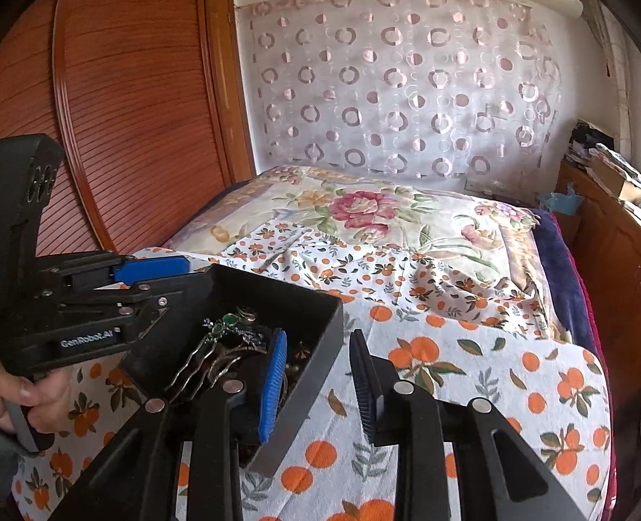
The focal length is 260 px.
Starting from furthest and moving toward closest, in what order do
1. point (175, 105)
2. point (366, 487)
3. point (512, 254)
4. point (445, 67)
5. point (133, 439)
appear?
point (445, 67), point (175, 105), point (512, 254), point (366, 487), point (133, 439)

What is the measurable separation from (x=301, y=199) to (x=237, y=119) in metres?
1.315

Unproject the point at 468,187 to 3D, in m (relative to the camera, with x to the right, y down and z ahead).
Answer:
(1.085, -0.545, 1.653)

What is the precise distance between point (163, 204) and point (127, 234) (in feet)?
0.666

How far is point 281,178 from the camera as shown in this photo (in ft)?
4.005

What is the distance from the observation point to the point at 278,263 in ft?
2.090

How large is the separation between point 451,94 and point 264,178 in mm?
1344

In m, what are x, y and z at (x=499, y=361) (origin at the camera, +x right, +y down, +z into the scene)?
(0.156, 0.085, 0.175)

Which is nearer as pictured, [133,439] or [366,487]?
[133,439]

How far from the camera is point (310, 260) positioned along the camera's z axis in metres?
0.668

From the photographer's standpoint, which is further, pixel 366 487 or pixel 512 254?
pixel 512 254

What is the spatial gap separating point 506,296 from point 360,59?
5.652 ft

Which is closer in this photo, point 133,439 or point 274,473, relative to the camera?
point 133,439

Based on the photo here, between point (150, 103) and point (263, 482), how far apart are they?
3.639 ft

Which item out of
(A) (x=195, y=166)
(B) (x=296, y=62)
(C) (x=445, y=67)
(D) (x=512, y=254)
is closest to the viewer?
(D) (x=512, y=254)

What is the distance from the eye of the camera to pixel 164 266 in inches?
6.72

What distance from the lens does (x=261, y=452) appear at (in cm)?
10.4

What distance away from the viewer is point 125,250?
0.757m

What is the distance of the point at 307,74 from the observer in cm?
158.3

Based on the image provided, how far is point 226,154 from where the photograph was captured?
45.84 inches

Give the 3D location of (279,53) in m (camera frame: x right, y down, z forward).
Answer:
(-0.301, -1.588, 1.516)

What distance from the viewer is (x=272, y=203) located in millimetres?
1034

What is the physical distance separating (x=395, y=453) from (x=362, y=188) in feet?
3.645
